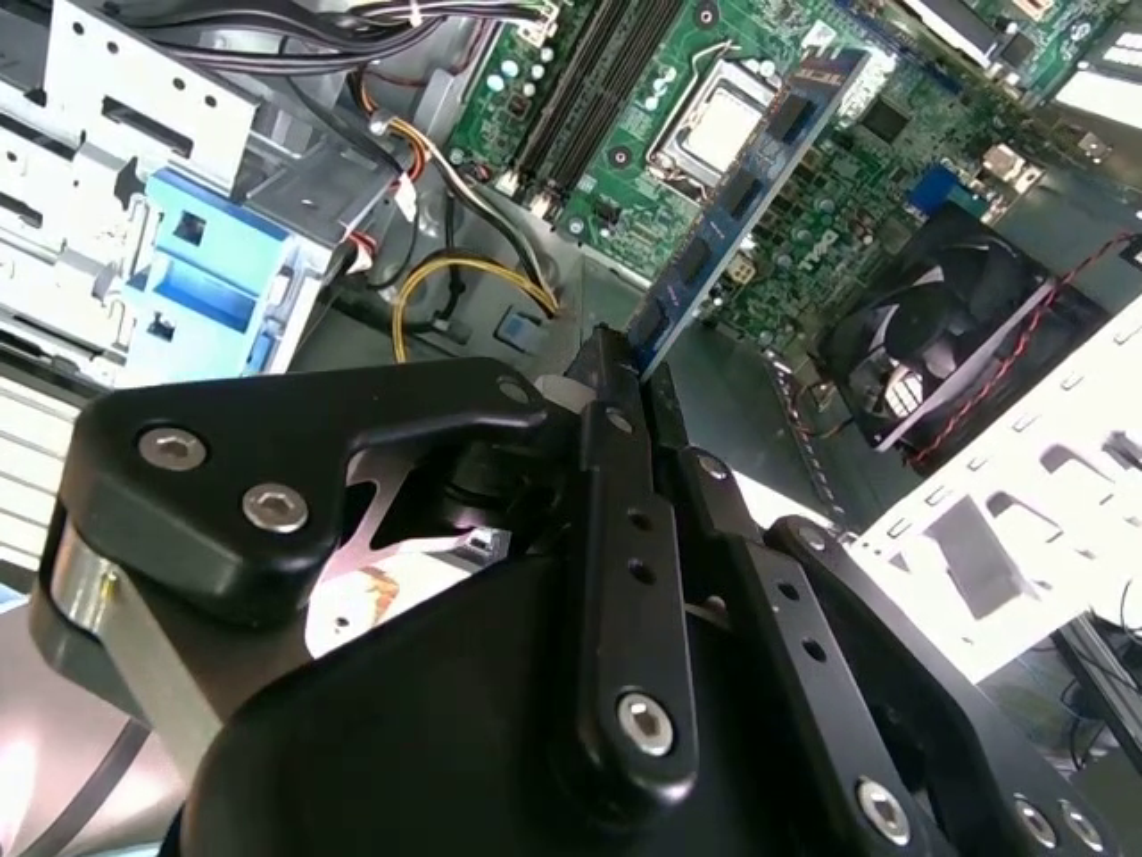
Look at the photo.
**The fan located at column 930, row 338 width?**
~9.2 cm

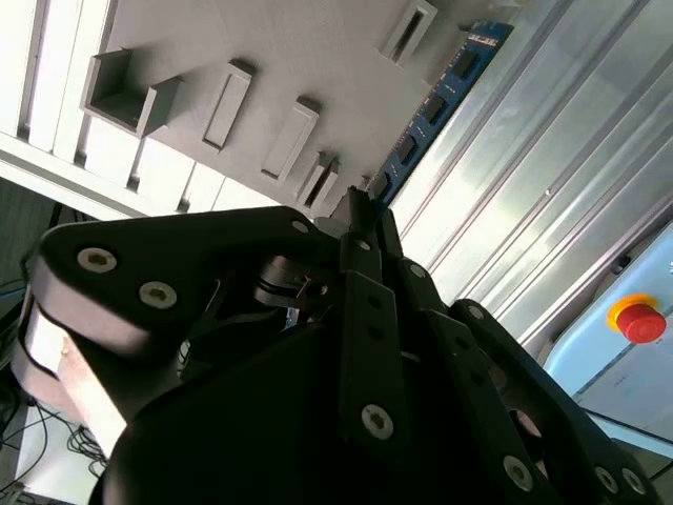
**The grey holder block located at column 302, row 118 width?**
~1.7 cm

